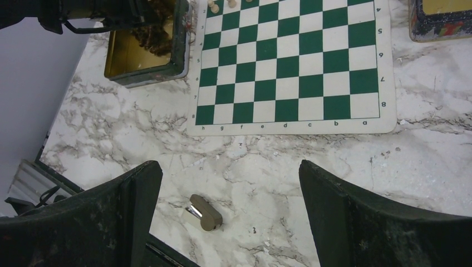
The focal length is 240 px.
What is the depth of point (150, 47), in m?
0.51
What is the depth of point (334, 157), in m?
0.34
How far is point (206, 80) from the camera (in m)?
0.46
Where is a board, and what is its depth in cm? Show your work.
Pixel: (290, 74)
Endpoints: (190, 67), (392, 67)
Size in the image = 392 - 190 = 202 px
Real size ≈ 34.1 cm
Distance = focal length * real size / size in the image = 240 * 34.1 / 202 = 40.5 cm
